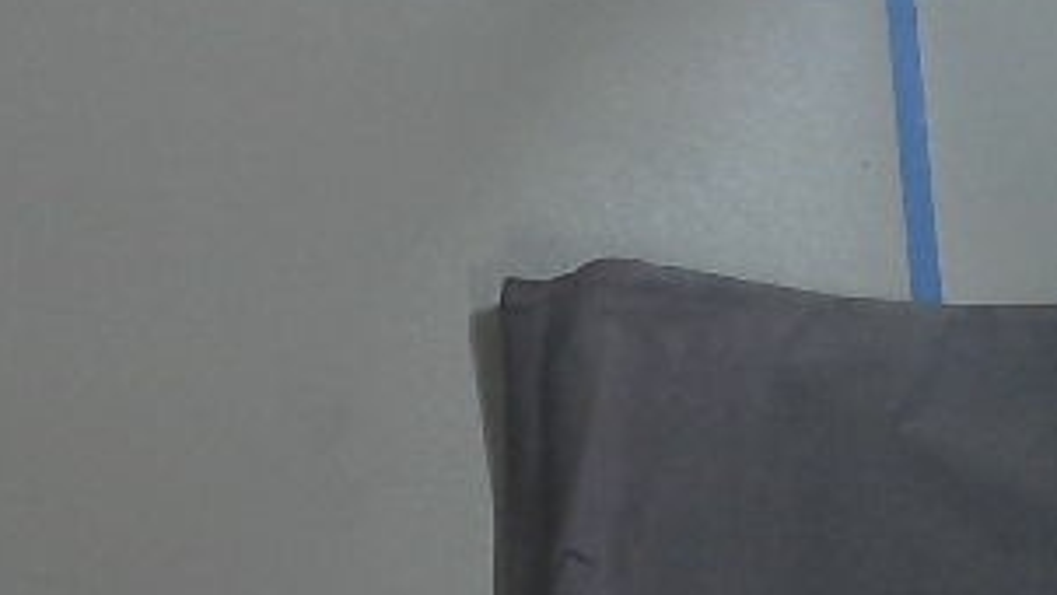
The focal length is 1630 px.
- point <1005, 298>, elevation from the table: 0 mm
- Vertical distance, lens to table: 400 mm
